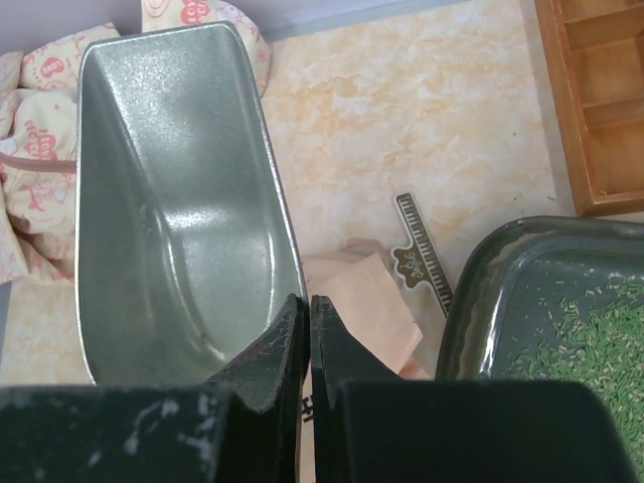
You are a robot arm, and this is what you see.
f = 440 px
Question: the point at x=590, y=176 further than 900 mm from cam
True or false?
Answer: False.

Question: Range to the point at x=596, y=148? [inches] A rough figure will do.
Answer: 16

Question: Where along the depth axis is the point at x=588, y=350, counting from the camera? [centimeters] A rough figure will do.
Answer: 37

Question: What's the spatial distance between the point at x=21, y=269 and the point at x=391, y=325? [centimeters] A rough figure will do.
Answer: 46

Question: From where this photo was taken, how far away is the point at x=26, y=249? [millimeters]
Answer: 505

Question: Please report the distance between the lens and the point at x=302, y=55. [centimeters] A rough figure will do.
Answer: 52

